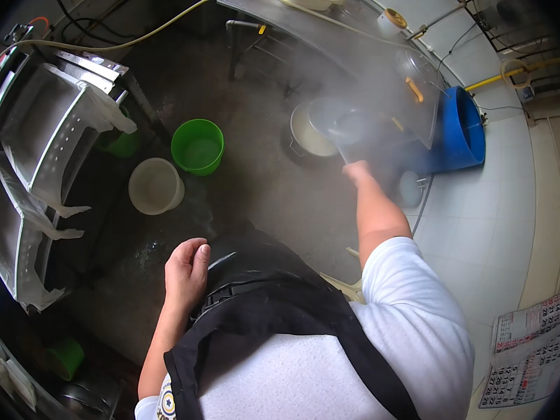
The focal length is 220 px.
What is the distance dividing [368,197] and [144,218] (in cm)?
127.6

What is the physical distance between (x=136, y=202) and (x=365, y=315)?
45.02 inches

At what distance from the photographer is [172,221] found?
122.9cm

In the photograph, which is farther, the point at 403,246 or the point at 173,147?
the point at 173,147

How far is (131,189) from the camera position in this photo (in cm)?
93.0

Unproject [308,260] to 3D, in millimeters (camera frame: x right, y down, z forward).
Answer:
(198, 347, 1451)

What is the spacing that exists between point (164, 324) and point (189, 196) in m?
1.081

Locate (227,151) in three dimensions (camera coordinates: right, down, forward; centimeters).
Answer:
(-34.3, -38.4, 135.6)

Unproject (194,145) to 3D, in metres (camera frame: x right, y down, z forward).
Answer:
(-0.451, -0.345, 1.049)

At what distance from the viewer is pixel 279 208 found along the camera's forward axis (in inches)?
55.14

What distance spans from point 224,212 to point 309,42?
3.459 feet

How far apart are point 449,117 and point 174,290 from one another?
1467 millimetres

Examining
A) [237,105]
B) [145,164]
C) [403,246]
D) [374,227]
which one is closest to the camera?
[403,246]

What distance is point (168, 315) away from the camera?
0.303 metres

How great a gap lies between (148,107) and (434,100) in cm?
146.6

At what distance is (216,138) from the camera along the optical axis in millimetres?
1060

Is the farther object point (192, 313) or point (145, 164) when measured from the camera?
point (145, 164)

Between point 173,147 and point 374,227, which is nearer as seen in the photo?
point 374,227

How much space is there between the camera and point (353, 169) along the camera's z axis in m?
0.605

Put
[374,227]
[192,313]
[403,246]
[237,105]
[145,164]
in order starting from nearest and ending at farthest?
[403,246]
[192,313]
[374,227]
[145,164]
[237,105]

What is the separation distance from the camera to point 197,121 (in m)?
0.991

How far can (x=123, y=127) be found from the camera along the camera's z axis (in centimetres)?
57.4

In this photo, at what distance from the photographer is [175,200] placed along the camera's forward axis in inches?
39.99
